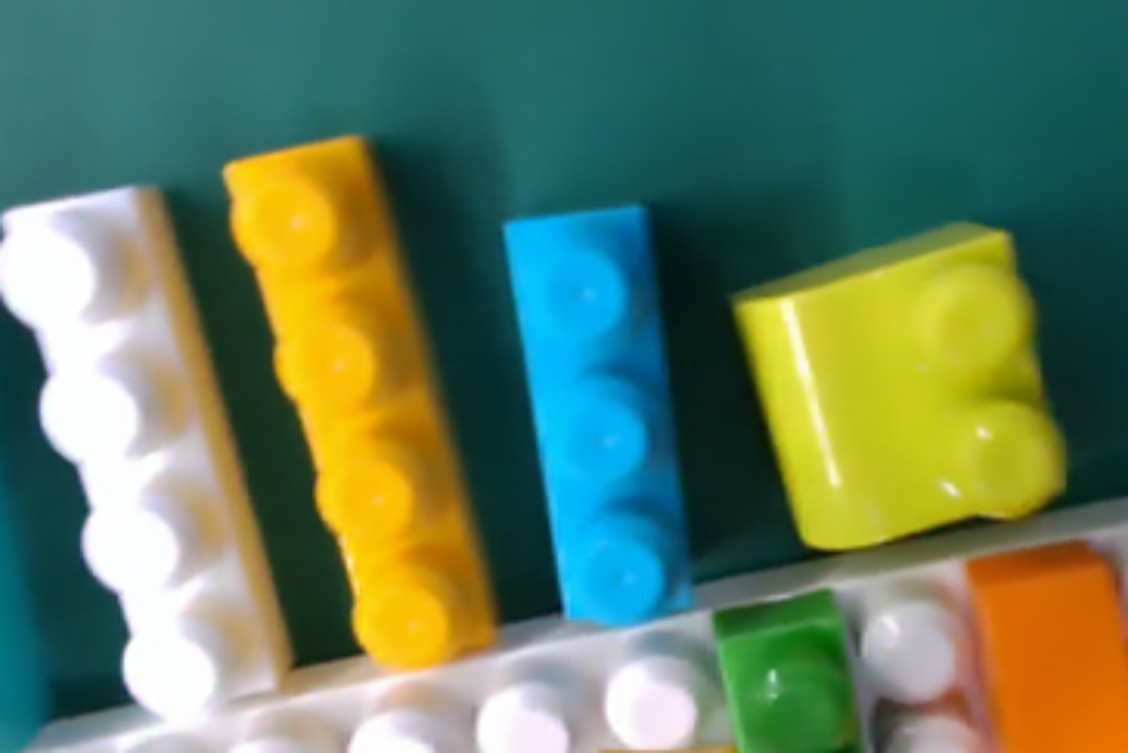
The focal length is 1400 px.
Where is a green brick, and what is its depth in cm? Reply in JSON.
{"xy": [782, 636], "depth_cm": 33.7}
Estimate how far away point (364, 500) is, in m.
0.331
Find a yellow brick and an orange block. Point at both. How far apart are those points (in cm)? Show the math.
Yellow brick: at (308, 209), depth ~ 31.3 cm
Orange block: at (1045, 590), depth ~ 33.3 cm
Difference in the image plane ~ 19.0 cm
Depth difference = 33.3 - 31.3 = 2.0 cm
Distance = sqrt(difference in the image plane**2 + depth difference**2) = sqrt(19.0**2 + 2.0**2) = 19.1 cm
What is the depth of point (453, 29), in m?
0.341
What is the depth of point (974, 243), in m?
0.321
